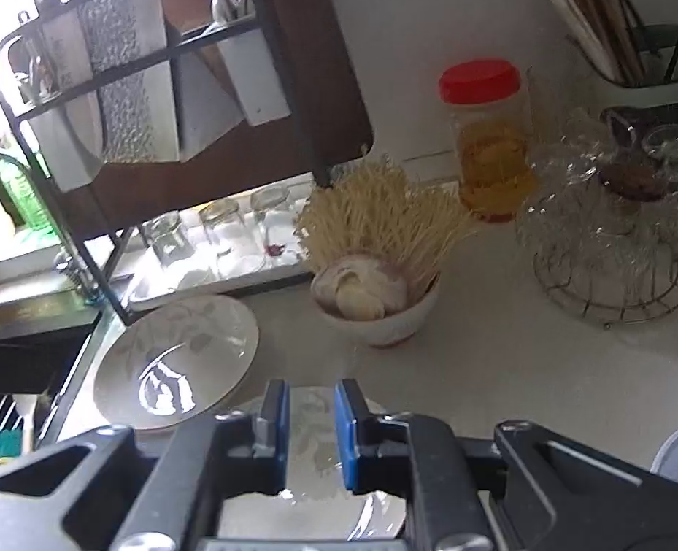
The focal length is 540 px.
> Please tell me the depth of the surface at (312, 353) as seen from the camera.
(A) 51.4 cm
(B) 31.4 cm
(A)
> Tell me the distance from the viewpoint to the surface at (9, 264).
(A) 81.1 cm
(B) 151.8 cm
(A)
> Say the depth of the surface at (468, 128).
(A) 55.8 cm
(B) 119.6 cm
(A)
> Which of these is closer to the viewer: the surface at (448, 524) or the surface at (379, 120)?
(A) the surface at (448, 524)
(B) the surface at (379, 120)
(A)
